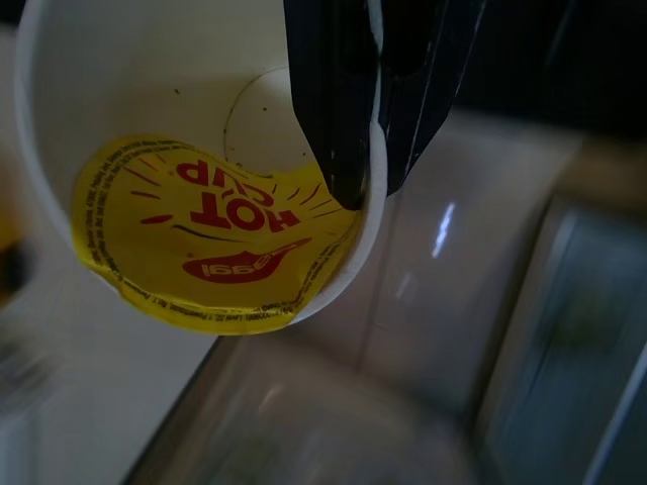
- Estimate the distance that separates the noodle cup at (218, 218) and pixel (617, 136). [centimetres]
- about 78.5 centimetres
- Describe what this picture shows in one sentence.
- A black gripper holds the rim of a white cup with a yellow and red lid inside it, above a blurry background.
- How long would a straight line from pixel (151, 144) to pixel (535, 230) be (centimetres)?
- about 74.0 centimetres
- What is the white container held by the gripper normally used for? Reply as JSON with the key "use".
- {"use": "holding food or drink"}
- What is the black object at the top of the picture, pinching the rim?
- It is a gripper with two black jaws.
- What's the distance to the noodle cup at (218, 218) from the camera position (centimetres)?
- about 12.4 centimetres
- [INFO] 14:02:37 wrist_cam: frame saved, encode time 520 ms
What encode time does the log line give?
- 520 ms
